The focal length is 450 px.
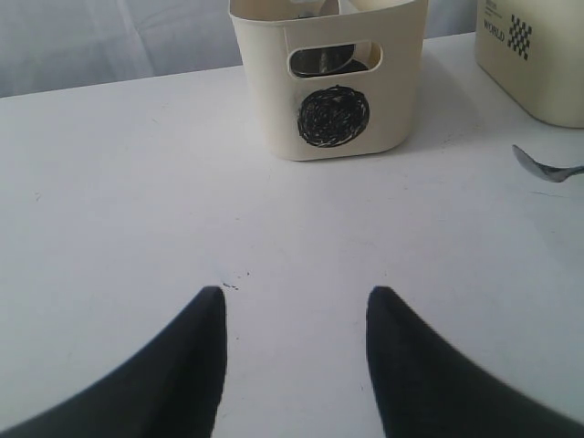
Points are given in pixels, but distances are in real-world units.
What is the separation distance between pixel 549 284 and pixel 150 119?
47.5cm

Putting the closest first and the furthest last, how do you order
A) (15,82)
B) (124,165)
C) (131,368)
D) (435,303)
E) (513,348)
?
(131,368), (513,348), (435,303), (124,165), (15,82)

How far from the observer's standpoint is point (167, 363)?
8.4 centimetres

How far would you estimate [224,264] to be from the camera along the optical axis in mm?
349

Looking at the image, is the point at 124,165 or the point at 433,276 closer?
the point at 433,276

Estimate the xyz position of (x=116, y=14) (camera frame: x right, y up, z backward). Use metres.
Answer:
(-0.271, 0.287, -0.706)

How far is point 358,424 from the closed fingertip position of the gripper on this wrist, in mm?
156

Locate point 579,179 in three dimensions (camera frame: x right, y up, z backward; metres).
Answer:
(0.247, 0.017, -0.387)

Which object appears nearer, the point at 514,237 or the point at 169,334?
the point at 169,334

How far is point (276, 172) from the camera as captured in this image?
1.462 ft

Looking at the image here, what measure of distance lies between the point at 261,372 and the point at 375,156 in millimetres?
253

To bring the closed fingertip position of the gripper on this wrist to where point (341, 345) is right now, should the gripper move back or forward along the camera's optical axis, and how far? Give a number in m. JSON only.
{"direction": "forward", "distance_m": 0.162}

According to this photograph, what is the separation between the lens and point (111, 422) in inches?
2.43

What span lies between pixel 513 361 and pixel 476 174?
0.190 metres

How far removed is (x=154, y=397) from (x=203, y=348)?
3.1 cm

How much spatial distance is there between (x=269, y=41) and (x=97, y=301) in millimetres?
240

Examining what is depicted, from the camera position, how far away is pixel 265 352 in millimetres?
283

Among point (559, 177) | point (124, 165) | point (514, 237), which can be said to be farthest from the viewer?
point (124, 165)

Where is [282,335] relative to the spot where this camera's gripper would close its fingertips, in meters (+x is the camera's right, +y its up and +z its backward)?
(-0.007, -0.057, -0.173)

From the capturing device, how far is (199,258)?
0.358m

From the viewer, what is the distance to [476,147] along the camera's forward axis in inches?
17.45

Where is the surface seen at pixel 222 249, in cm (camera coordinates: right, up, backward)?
(-5.5, -4.1, -36.3)

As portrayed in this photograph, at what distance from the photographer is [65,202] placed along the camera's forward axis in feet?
1.453

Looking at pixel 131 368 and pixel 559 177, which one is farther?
pixel 559 177

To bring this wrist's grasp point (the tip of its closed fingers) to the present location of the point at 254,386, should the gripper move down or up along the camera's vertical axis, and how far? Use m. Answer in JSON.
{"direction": "down", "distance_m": 0.079}

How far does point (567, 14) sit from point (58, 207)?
491 millimetres

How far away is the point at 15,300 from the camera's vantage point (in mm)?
343
